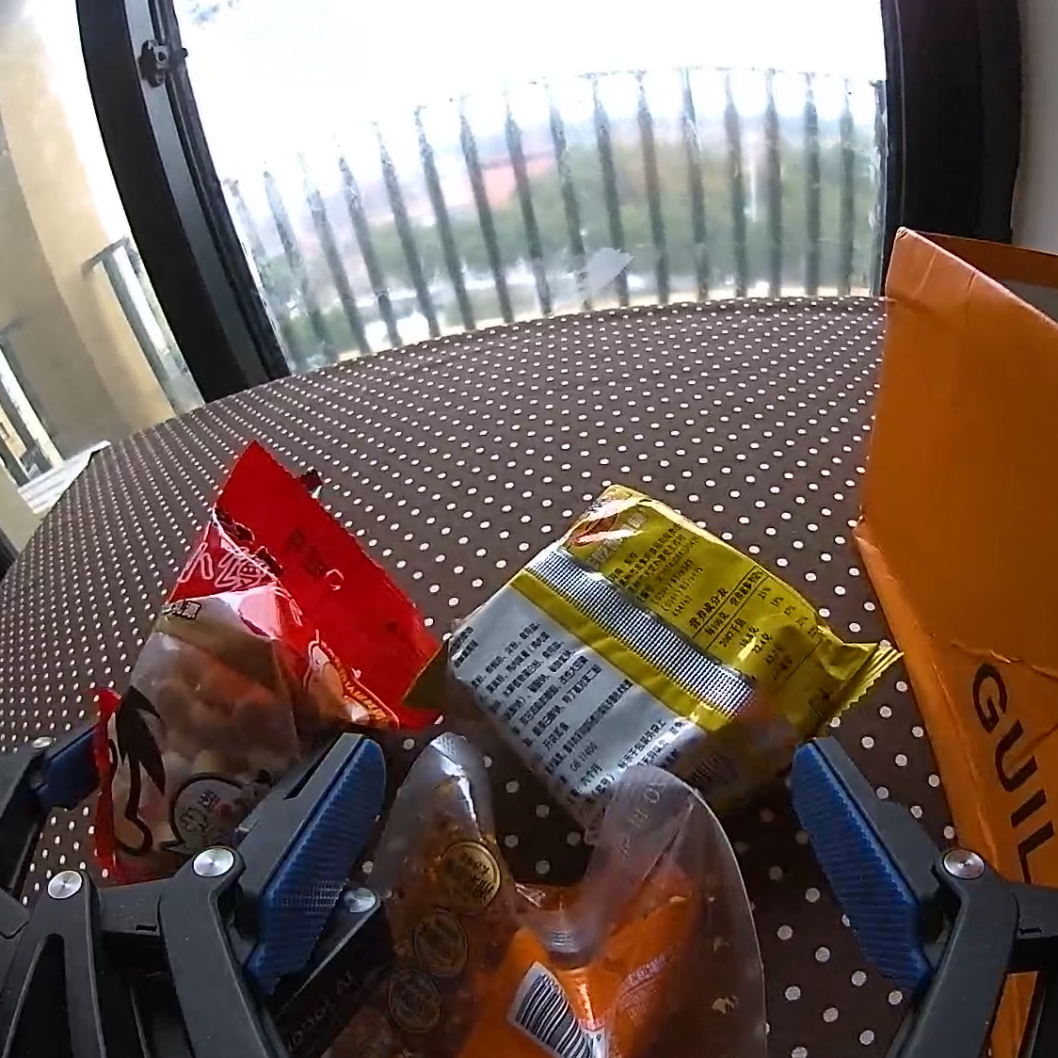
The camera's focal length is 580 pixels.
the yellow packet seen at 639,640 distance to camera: 127 millimetres
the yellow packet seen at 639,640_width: 68 millimetres
